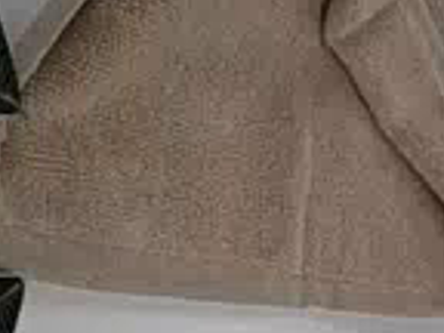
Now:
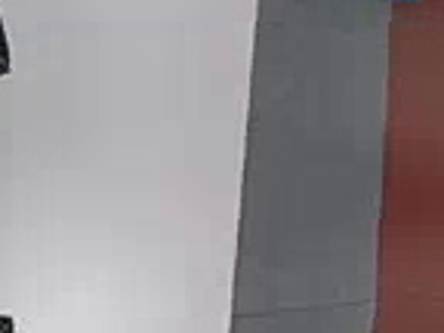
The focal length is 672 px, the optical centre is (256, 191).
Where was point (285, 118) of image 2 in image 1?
out of view
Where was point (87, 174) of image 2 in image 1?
out of view
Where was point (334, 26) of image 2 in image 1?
out of view
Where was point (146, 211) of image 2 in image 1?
out of view
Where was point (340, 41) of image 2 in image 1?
out of view
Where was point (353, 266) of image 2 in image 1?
out of view
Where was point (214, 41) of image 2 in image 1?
out of view
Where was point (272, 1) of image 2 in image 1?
out of view
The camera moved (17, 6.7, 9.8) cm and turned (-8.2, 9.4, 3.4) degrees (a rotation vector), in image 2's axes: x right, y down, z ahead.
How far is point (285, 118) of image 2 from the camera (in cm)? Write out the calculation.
In image 1: out of view, so can't triangulate
Estimated depth ≈ 175.8 cm
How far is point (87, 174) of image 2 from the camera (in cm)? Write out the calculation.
In image 1: out of view, so can't triangulate
Estimated depth ≈ 33.2 cm
